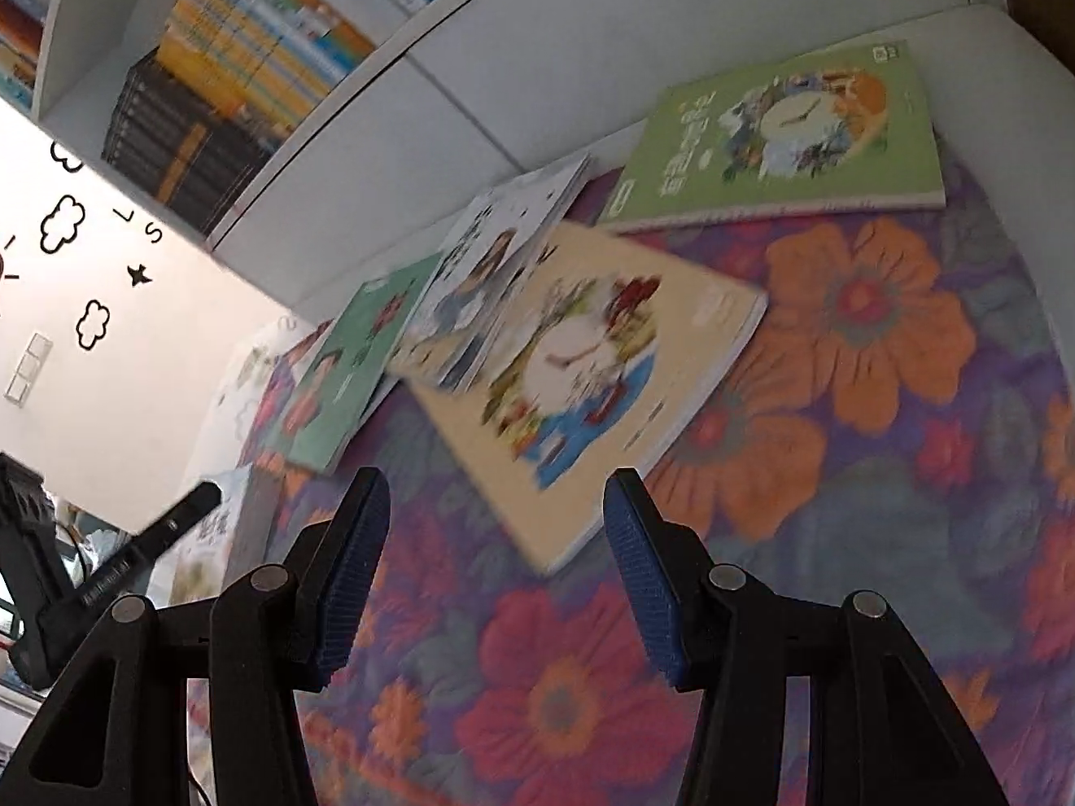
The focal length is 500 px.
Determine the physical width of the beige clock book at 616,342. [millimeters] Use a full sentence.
Measured across, the beige clock book at 616,342 comes to 170 mm.
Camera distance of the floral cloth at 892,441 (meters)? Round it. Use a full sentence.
Along the camera's viewing axis, the floral cloth at 892,441 is 0.14 m out.
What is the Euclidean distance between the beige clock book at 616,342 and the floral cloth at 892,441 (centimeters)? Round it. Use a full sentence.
Measured point to point, the beige clock book at 616,342 and the floral cloth at 892,441 are 15 cm apart.
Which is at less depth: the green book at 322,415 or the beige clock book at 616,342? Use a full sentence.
The green book at 322,415 and the beige clock book at 616,342 differ in depth, and the closer of them is the beige clock book.
